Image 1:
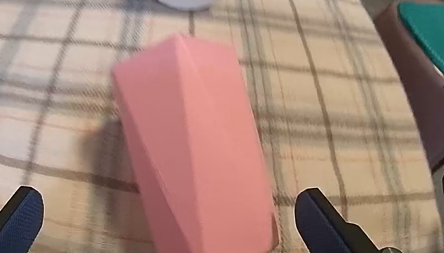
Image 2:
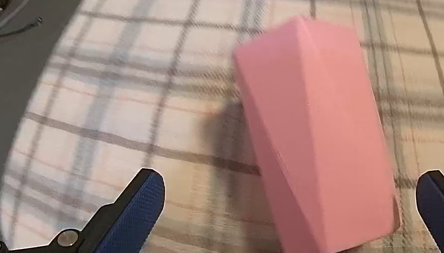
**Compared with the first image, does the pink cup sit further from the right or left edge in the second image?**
Left.

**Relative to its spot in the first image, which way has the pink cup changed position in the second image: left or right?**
Right.

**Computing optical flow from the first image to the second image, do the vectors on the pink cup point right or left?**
Right.

